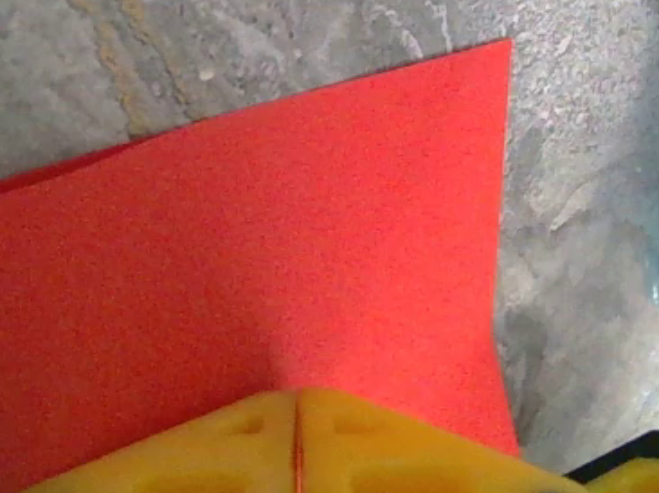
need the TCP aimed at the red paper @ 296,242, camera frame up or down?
up

